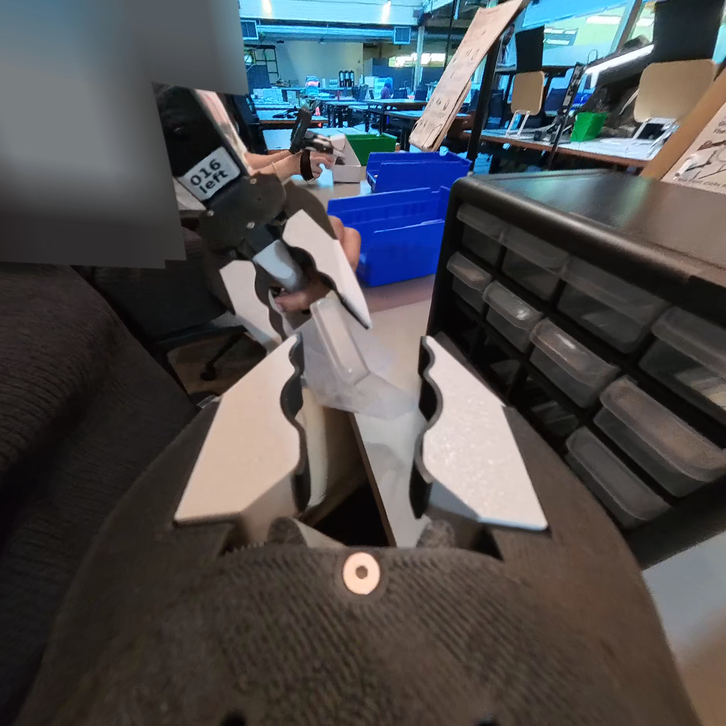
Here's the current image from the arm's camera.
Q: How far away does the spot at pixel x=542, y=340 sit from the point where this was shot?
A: Roughly 20.7 cm.
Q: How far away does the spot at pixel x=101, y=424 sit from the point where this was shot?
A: Roughly 23.2 cm.
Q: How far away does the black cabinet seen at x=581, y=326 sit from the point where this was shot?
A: Roughly 19.2 cm.
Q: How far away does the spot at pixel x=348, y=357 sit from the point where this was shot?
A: Roughly 16.6 cm.
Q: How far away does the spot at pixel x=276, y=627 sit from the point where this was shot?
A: Roughly 4.4 cm.
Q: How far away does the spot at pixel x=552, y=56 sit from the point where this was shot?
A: Roughly 436.1 cm.
